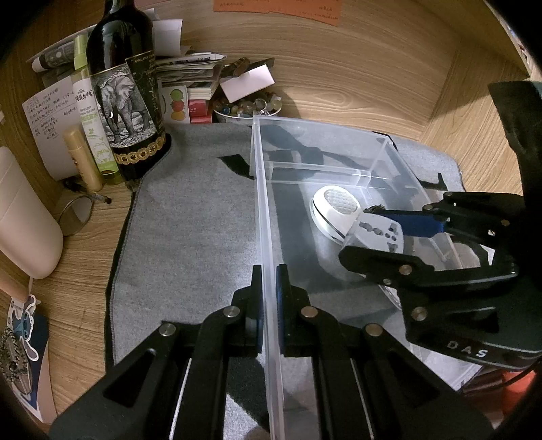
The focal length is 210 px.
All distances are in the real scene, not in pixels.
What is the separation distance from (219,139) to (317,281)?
20.9 cm

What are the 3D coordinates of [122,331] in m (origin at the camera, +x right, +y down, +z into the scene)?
(-0.123, 0.094, 0.121)

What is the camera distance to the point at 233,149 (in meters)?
0.26

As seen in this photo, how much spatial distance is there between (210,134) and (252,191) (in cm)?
10.2

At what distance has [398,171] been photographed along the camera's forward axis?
194mm

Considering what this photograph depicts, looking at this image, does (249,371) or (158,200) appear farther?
(158,200)

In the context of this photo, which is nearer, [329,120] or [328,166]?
[328,166]

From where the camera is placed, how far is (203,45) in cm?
23.6

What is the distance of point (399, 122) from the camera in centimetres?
39.5

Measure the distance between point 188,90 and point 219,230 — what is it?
18.0 centimetres

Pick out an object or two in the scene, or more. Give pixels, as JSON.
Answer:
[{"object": "clear bin wall", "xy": [268, 237]}]

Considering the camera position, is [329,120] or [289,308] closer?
[289,308]

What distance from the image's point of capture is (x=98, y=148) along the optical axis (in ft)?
0.59

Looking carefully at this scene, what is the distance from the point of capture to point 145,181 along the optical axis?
0.625ft

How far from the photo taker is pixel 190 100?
0.22 meters

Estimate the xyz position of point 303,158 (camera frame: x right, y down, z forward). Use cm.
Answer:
(3.6, -6.7, 22.6)

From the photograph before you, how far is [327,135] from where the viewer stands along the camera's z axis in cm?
20.5

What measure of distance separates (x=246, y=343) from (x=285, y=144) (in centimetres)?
19.3
